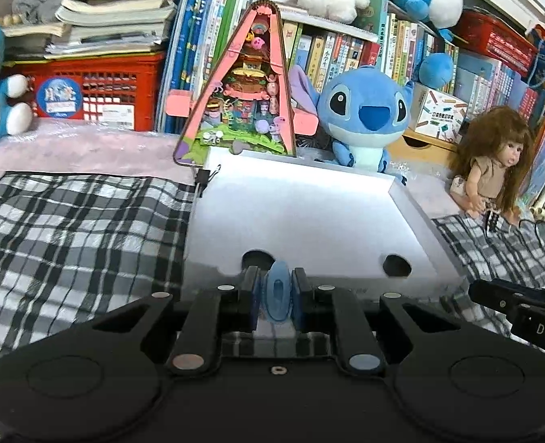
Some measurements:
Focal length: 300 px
which one closer to camera, point x=387, y=52 or point x=100, y=218? Reply in plain English.
=> Point x=100, y=218 sits closer.
Estimate depth: point x=212, y=105. No need to be exact. Reply in plain English.
=> Close to 39 centimeters.
From where the camera is, is point x=304, y=208 the more distant one compared to point x=480, y=207?
=> nope
